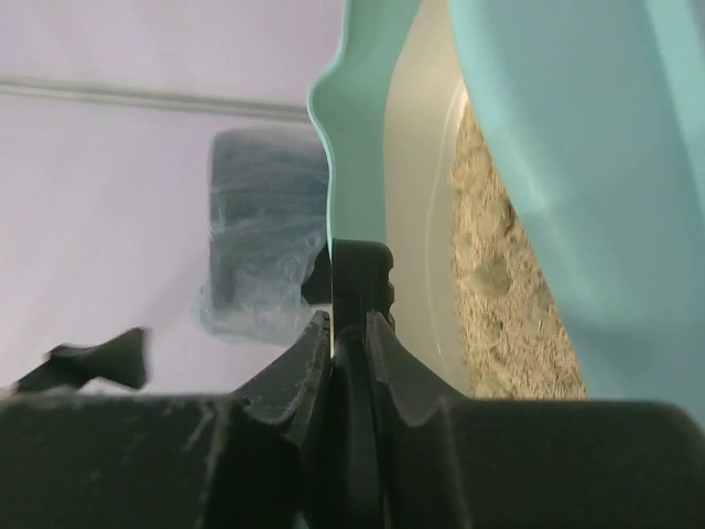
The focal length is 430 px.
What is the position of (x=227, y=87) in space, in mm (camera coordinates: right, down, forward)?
(-266, -378, 895)

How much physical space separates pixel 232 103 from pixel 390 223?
2.158 feet

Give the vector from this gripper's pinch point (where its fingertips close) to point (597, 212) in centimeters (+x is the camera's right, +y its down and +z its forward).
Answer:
(10.2, -4.1, 2.7)

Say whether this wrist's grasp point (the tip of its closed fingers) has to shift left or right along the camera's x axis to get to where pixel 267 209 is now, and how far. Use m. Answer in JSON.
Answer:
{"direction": "left", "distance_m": 0.090}

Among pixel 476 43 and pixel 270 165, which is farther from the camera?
pixel 270 165

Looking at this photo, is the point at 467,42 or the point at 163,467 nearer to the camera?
the point at 163,467

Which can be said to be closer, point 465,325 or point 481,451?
point 481,451

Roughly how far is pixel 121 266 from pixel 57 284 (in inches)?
4.75

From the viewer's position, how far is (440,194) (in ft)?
1.55

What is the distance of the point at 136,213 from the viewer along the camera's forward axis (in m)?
0.88

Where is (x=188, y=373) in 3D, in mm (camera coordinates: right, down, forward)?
(-335, 213, 864)

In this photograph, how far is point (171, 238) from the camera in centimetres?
89.1

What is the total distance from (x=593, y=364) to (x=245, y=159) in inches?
15.47

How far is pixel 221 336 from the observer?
524 millimetres

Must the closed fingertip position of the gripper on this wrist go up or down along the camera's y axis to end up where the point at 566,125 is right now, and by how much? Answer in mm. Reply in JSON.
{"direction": "up", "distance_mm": 78}

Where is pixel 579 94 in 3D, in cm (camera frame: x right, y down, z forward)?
(9.7, -7.4, 18.2)

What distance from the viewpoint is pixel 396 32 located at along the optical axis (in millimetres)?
394

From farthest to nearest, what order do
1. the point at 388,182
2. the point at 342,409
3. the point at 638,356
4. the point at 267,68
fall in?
1. the point at 267,68
2. the point at 388,182
3. the point at 638,356
4. the point at 342,409

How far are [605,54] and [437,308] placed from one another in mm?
317

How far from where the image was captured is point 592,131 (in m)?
0.18

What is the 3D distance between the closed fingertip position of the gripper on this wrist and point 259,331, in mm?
372

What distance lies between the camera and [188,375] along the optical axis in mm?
864

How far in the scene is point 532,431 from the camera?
0.105 feet

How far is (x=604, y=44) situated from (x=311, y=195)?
0.33 metres

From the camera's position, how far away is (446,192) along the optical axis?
18.65 inches

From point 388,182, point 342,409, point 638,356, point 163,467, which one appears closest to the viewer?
point 163,467

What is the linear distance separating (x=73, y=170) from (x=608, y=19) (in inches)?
38.22
